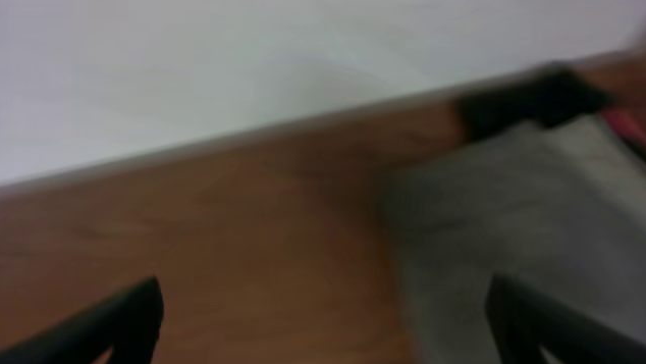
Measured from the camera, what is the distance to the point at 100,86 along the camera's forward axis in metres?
0.40

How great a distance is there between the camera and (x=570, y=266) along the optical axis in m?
0.34

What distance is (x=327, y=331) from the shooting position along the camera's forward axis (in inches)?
14.56

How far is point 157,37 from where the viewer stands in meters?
0.36

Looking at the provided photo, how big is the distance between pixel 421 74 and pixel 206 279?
1.346 ft

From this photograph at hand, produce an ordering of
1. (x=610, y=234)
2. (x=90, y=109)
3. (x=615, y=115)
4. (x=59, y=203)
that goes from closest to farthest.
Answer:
(x=610, y=234), (x=90, y=109), (x=615, y=115), (x=59, y=203)

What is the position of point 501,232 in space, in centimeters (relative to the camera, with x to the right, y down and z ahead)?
(20.1, 5.7, 37.0)

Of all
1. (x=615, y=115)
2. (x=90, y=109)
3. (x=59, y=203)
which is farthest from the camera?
(x=59, y=203)

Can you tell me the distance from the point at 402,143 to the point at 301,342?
0.991 feet

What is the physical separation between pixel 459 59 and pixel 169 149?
1.487 feet

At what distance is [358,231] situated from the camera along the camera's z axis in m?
0.43

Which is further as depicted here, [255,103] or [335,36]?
[255,103]

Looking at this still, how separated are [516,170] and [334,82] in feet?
0.85

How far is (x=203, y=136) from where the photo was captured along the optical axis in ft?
1.64

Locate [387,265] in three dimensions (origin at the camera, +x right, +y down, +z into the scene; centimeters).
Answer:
(7.8, 10.1, 40.0)

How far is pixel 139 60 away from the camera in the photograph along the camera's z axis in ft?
1.24

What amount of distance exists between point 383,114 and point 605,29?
0.34 m

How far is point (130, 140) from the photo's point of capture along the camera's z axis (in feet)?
1.57

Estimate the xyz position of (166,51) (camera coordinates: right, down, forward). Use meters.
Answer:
(-0.179, -0.149, 0.375)

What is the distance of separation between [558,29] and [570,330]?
550mm

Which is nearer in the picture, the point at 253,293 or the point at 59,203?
the point at 253,293

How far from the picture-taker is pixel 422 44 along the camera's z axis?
0.44m

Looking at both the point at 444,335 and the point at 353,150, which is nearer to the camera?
the point at 444,335
